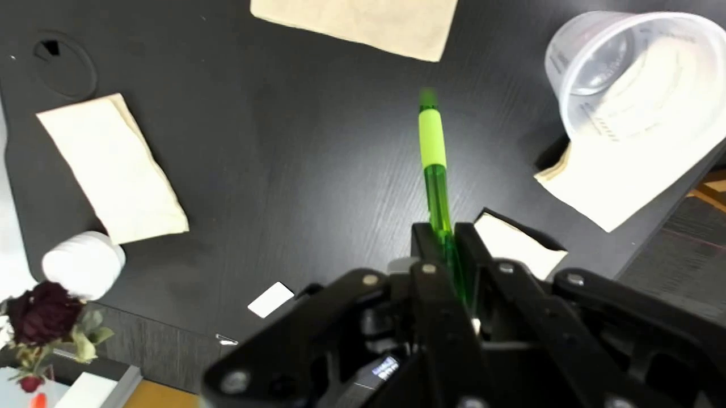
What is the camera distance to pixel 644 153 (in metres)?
0.367

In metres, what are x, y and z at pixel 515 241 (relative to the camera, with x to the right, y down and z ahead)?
(0.156, 0.037, 0.434)

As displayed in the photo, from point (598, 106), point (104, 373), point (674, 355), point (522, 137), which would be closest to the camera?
point (674, 355)

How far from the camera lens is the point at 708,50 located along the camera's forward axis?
24.7 centimetres

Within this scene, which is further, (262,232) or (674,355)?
(262,232)

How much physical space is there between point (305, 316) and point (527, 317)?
53mm

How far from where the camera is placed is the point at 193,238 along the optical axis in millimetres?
509

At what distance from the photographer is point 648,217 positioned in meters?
0.406

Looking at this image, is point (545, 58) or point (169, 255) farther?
point (169, 255)

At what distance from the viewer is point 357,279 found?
0.392ft

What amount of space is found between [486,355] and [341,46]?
32.6 cm

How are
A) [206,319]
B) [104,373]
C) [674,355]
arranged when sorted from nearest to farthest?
1. [674,355]
2. [206,319]
3. [104,373]

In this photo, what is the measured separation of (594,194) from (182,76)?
408 mm

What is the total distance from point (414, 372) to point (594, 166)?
355 mm

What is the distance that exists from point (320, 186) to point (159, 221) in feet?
0.687

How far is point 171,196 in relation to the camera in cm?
47.4

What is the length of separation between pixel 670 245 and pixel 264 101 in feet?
5.215

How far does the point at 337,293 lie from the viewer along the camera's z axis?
0.113 m

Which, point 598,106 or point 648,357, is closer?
point 648,357

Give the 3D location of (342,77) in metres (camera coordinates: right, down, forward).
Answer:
(-0.022, -0.117, 0.378)

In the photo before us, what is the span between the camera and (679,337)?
0.096 meters

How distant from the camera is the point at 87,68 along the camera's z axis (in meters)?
0.412

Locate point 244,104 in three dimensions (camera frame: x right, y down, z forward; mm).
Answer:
(-119, -99, 406)
